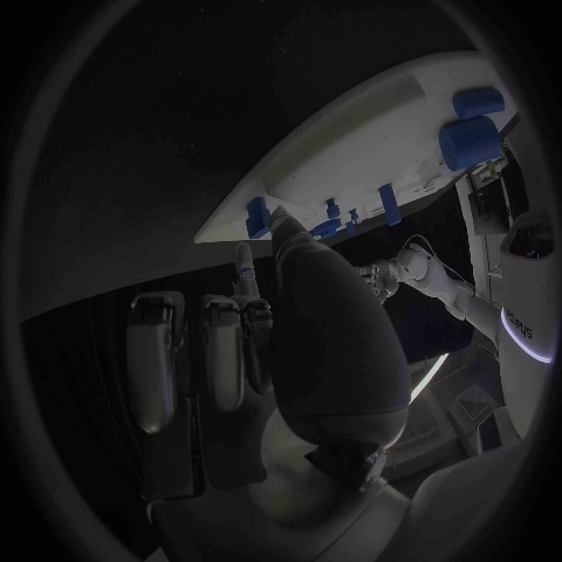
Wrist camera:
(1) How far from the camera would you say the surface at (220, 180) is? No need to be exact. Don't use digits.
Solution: four inches
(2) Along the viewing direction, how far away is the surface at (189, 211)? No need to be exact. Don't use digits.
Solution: five inches
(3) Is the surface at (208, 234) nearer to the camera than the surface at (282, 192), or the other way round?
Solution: the surface at (282, 192)
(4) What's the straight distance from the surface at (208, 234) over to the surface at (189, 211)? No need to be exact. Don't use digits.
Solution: two inches
